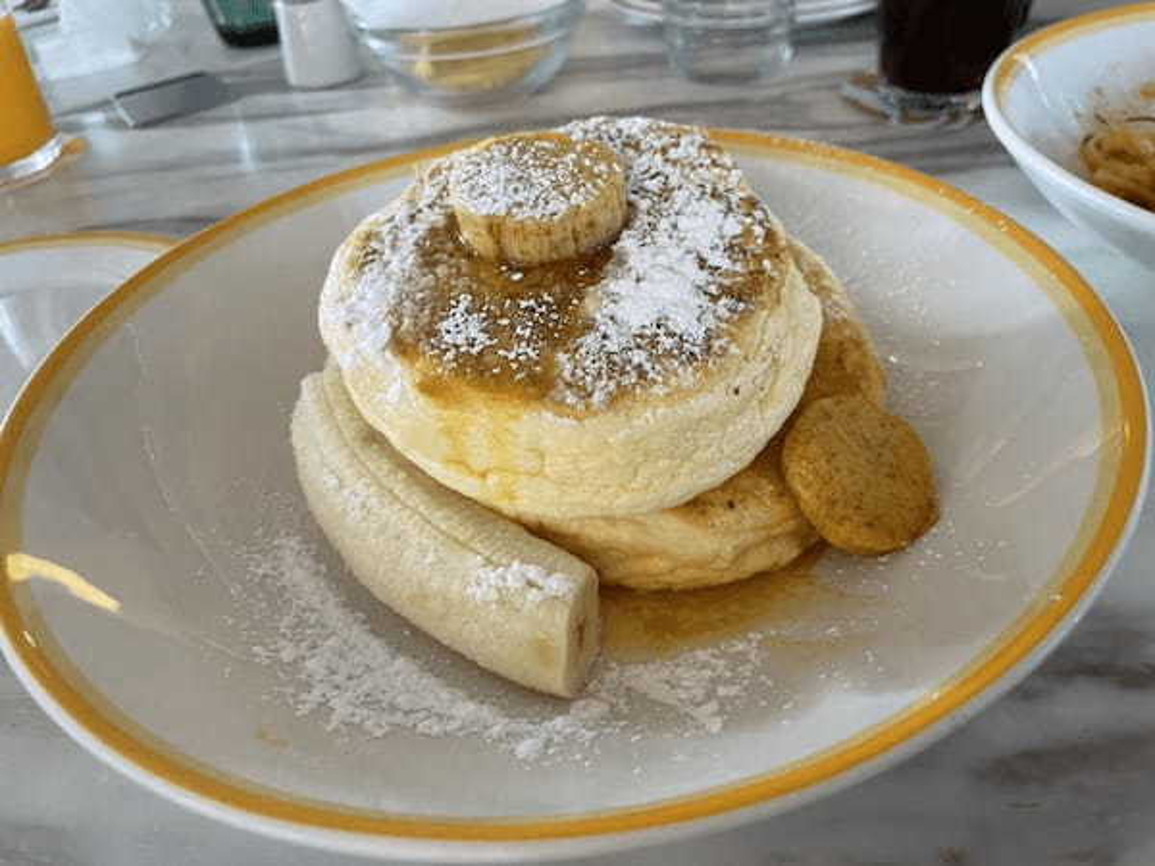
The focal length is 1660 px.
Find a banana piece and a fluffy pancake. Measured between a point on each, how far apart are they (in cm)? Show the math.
Banana piece: pixel (443, 549), depth ≈ 36.4 cm
Fluffy pancake: pixel (582, 337), depth ≈ 35.9 cm
Difference across the image ≈ 5.5 cm
Depth difference = 36.4 - 35.9 = 0.5 cm
Distance = √(difference across the image² + depth difference²) = √(5.5² + 0.5²) = 5.5 cm
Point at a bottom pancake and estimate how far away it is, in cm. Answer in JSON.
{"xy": [742, 499], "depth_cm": 37.1}
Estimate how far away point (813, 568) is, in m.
0.38
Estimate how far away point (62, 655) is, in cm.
33.4
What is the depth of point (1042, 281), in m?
0.39
